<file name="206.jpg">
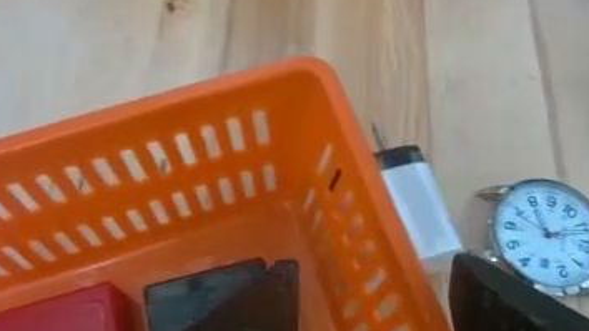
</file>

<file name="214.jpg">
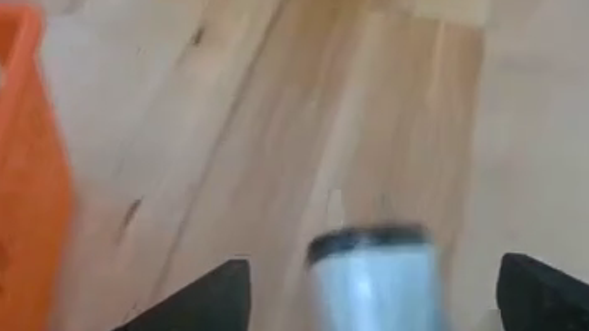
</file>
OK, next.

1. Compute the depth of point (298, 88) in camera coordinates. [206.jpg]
5.5 inches
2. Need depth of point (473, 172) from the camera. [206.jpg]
7.3 inches
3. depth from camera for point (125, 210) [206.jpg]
6.2 inches
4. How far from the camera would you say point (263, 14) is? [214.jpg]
8.3 inches
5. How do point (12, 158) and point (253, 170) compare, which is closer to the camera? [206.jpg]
point (12, 158)
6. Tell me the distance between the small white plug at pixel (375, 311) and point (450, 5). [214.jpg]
5.5 inches
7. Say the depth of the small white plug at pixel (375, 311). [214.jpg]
4.3 inches
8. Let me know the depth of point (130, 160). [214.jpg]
6.8 inches
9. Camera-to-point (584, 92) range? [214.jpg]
7.0 inches
